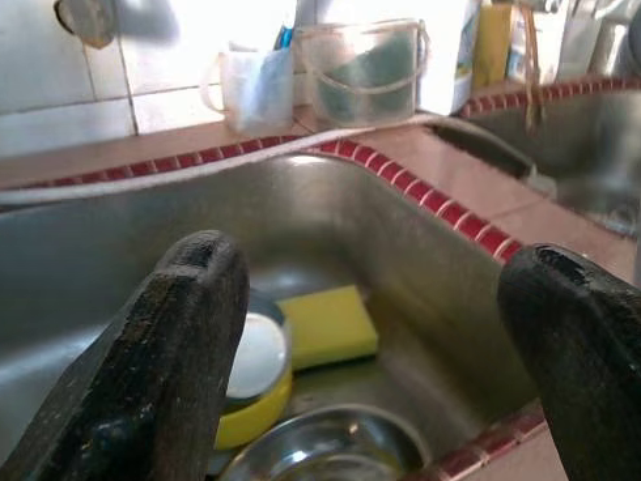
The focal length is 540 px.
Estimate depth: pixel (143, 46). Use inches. 18.2
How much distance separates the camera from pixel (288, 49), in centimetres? 45.9
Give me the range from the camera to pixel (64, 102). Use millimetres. 455
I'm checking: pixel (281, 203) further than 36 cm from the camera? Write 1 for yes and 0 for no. 1
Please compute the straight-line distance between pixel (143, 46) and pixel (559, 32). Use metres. 0.472
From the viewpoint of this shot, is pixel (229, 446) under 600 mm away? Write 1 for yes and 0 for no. 1
